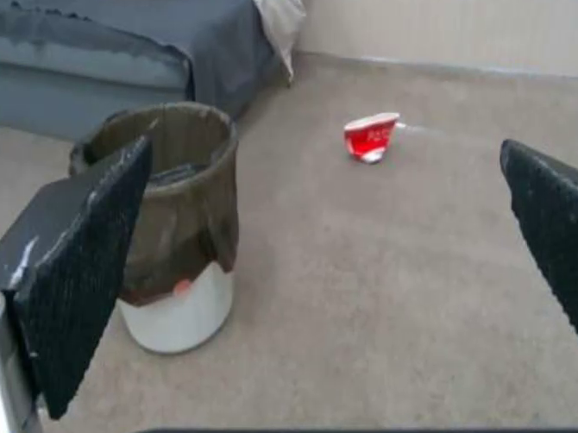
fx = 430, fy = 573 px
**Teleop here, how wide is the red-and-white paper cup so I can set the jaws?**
121 millimetres.

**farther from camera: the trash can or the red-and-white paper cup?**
The red-and-white paper cup.

